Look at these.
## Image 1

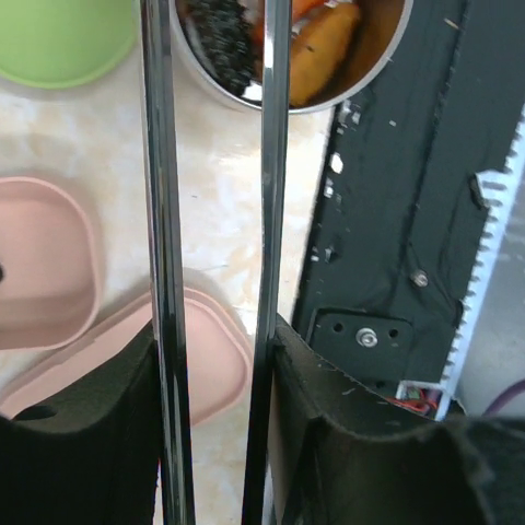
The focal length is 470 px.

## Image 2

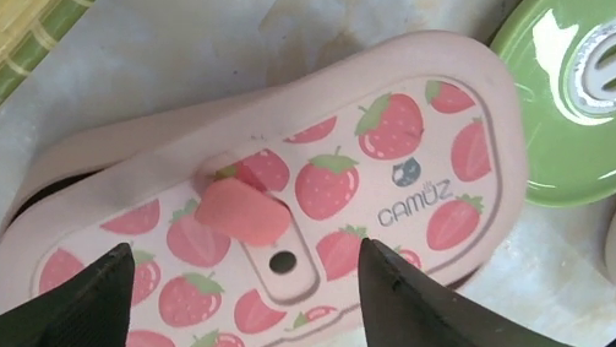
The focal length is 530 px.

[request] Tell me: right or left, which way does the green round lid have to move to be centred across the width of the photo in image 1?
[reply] Right
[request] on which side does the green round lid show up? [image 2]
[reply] Right
